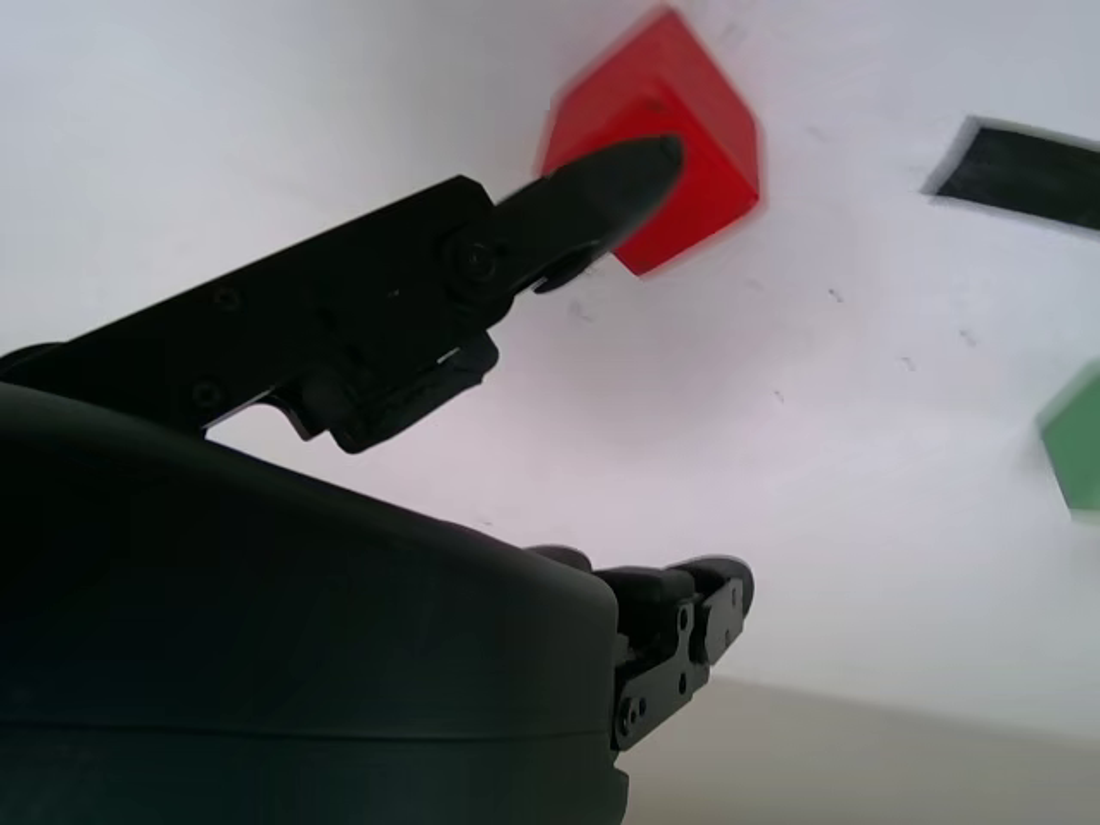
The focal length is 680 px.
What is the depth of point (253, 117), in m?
0.256
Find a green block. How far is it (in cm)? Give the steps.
Pixel: (1071, 420)
Edge pixels: (1069, 385), (1069, 507)
Apparent size = 507 - 385 = 122 px
Physical size ~ 5.4 cm
Distance = focal length * physical size / apparent size = 680 * 5.4 / 122 = 30.1 cm
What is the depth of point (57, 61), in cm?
25.1
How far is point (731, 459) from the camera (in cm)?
38.5
